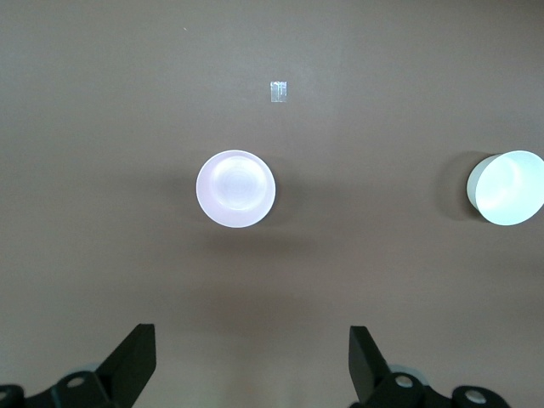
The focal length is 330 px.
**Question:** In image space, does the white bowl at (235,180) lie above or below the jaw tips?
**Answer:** Above

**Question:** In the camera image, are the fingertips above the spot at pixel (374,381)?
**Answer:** Yes

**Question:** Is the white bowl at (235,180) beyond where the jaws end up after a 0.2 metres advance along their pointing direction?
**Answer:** Yes

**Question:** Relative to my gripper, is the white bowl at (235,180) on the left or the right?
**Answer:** Left

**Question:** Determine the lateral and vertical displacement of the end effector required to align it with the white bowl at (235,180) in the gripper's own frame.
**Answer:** Left: 0.055 metres, up: 0.073 metres

